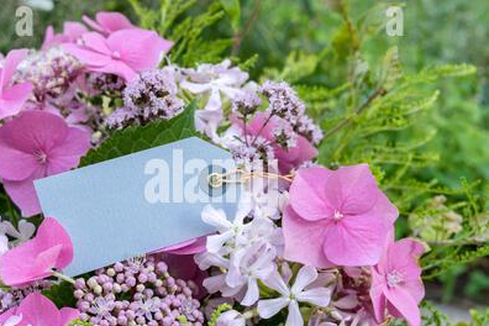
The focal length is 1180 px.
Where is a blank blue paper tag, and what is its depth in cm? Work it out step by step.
Pixel: (136, 201)
Edges: (47, 216), (232, 167)
Size in the image = √((232 - 47)² + (216 - 167)²) = 191 px
True size ≈ 7.8 cm
Depth = focal length × true size / size in the image = 1180 × 7.8 / 191 = 48.2 cm
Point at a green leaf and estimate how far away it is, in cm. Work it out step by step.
Pixel: (143, 137)
Edges: (80, 162), (193, 120)
Size in the image = √((193 - 80)² + (162 - 120)²) = 121 px
True size ≈ 5.0 cm
Depth = focal length × true size / size in the image = 1180 × 5.0 / 121 = 48.8 cm
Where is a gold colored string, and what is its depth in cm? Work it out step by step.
Pixel: (243, 177)
Edges: (208, 178), (293, 174)
Size in the image = √((293 - 208)² + (178 - 174)²) = 85 px
True size ≈ 3.5 cm
Depth = focal length × true size / size in the image = 1180 × 3.5 / 85 = 48.6 cm
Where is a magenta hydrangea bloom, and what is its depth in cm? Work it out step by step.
Pixel: (336, 217)
Edges: (283, 226), (395, 208)
Size in the image = √((395 - 283)² + (226 - 208)²) = 113 px
True size ≈ 4.5 cm
Depth = focal length × true size / size in the image = 1180 × 4.5 / 113 = 47.0 cm
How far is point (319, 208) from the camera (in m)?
0.47
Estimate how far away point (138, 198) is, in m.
0.48
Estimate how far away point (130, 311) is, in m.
0.45
